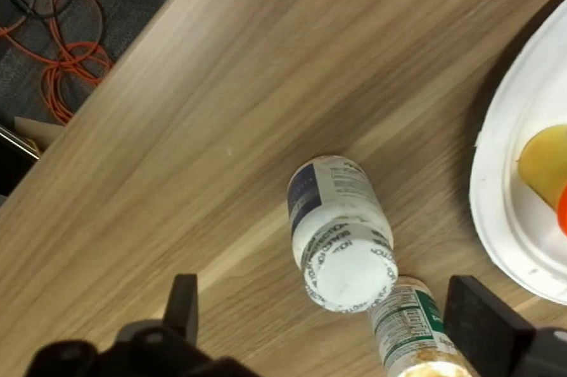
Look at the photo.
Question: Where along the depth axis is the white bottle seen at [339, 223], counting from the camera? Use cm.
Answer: 19.8 centimetres.

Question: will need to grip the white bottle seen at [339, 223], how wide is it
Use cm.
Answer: 4.3 centimetres.

